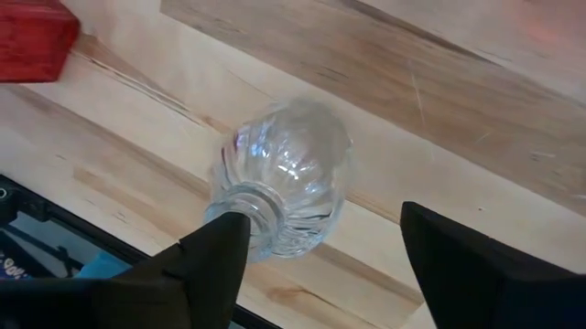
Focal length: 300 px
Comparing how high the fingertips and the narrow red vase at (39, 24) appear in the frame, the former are lower.
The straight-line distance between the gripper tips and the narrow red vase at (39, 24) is 188 millimeters.
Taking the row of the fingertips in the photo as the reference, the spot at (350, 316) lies below it.
